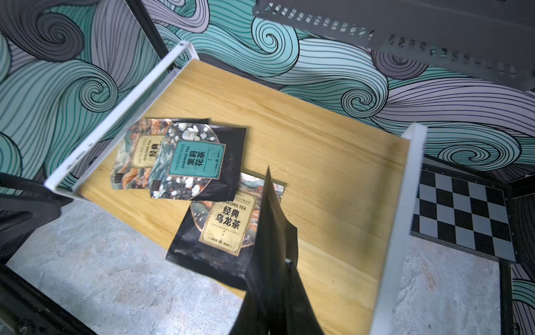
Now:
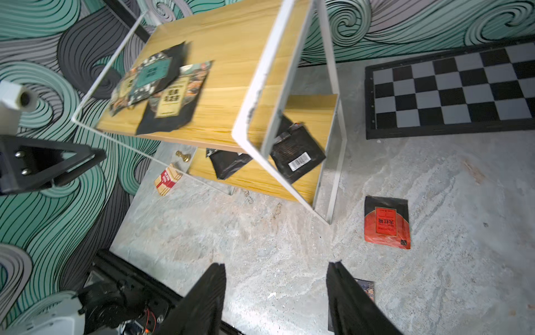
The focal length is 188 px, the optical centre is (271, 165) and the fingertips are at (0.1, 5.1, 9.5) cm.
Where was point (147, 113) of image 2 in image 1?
[187, 225]
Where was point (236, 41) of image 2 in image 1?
[314, 171]
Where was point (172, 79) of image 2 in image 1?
[229, 189]
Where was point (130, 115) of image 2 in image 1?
[151, 206]
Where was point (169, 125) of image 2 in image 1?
[226, 269]
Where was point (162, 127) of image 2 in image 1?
[213, 266]
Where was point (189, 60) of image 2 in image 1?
[248, 158]
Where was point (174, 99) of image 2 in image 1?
[232, 224]
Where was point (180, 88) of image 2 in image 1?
[241, 211]
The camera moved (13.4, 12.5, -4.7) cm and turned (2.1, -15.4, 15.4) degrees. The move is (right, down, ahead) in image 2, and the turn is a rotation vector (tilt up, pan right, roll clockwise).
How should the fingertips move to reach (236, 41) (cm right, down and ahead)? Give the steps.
Same point in image 1: (314, 171)
Lens distortion: small
Without the rotation = (314, 171) rotated by (-2.1, 15.4, -15.4) degrees = (373, 159)
Shift in x = 373 − 236 = 137 px
Pixels from centre = 373 − 271 = 102 px
Depth = (focal length × move right − pixels from centre × move ahead) / shift = (188 × 13.4 − 102 × (-4.7)) / 137 = (2519.2 − (-479.4)) / 137 = 2998.6 / 137 = 21.9 cm
Right of the camera ≈ -4.2 cm
Down from the camera ≈ -13.4 cm
From the fingertips = (right, down, depth) − fingertips = (-4.2, -13.4, 21.9) − (0.1, 5.1, 9.5) = (-4.3, -18.5, 12.4) cm
Would the fingertips close on that exact spot? no
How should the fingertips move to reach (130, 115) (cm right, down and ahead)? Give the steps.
Same point in image 1: (151, 206)
Lens distortion: small
Without the rotation = (151, 206) rotated by (-2.1, 15.4, -15.4) degrees = (225, 229)
Shift in y = 229 − 115 = 114 px
Pixels from centre = 229 − 165 = 64 px
Depth = (focal length × move down − pixels from centre × move ahead) / shift = (188 × 12.5 − 64 × (-4.7)) / 114 = (2350 − (-300.8)) / 114 = 2650.8 / 114 = 23.3 cm
Right of the camera ≈ -17.7 cm
Down from the camera ≈ -5.8 cm
From the fingertips = (right, down, depth) − fingertips = (-17.7, -5.8, 23.3) − (0.1, 5.1, 9.5) = (-17.8, -10.9, 13.8) cm
Would the fingertips close on that exact spot? no
